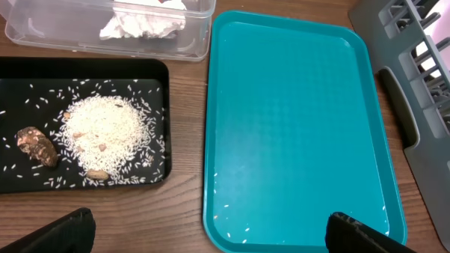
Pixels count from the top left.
What depth does the camera see the shallow black rectangular plastic tray seen at (4, 75) at (mm)? Use a full sentence.
As far as I can tell, the shallow black rectangular plastic tray seen at (4, 75) is 345 millimetres from the camera.
Is the shallow black rectangular plastic tray seen at (4, 75) on the left or right of the gripper as seen in the photo? Use a full sentence.
The shallow black rectangular plastic tray seen at (4, 75) is positioned to the gripper's left.
